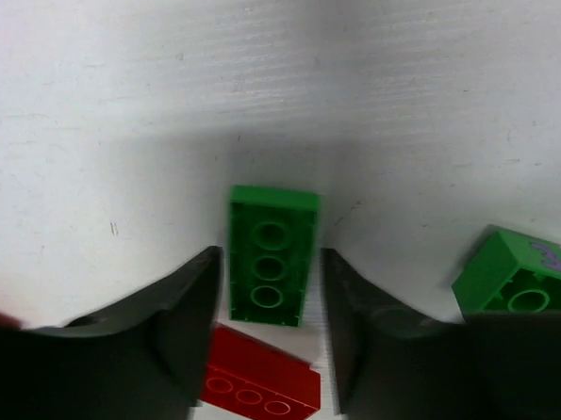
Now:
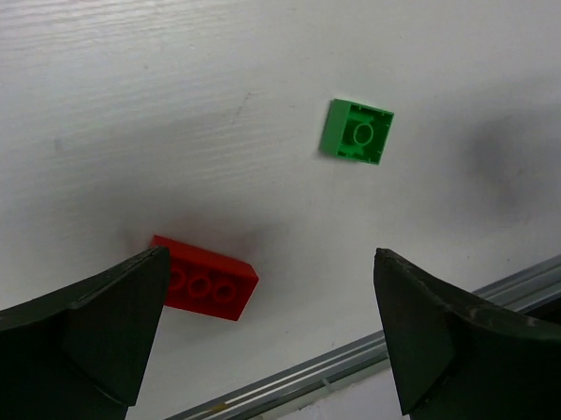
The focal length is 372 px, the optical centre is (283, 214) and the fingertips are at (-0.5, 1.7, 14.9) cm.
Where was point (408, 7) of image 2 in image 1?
out of view
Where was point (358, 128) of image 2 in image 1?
[523, 294]
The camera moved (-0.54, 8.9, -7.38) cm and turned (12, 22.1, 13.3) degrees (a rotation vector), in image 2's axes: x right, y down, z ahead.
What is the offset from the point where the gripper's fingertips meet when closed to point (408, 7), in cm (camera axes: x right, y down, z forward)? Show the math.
Match in image 1: out of view, so can't triangulate
Estimated depth ~ 21.8 cm
Right of the camera ~ 7.5 cm
Down from the camera ~ -12.4 cm
From the fingertips = (right, down, depth) - fingertips = (7.5, -12.4, 21.8) - (-0.5, 1.7, 14.9) = (8.0, -14.1, 6.9) cm
Would closing now pinch that exact spot? no
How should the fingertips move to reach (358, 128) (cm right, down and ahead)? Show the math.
Match in image 1: (523, 294)
Lens distortion: small
Without the rotation = (523, 294) rotated by (-12, -22.1, -13.3) degrees = (379, 323)
Parallax in y = 323 - 128 = 195 px
Pixels from centre = 323 - 214 = 109 px
Depth = (focal length * move down - pixels from centre * move ahead) / parallax = (372 * 8.9 - 109 * (-7.38)) / 195 = (3310.8 - (-804.42)) / 195 = 4115.22 / 195 = 21.1 cm
Right of the camera = (x - centre x) * depth / focal length = (358 - 283) * 21.1 / 372 = 4.3 cm
Down from the camera = (y - centre y) * depth / focal length = (128 - 214) * 21.1 / 372 = -4.9 cm
From the fingertips = (right, down, depth) - fingertips = (4.3, -4.9, 21.1) - (-0.5, 1.7, 14.9) = (4.8, -6.6, 6.2) cm
Would closing now pinch that exact spot? no
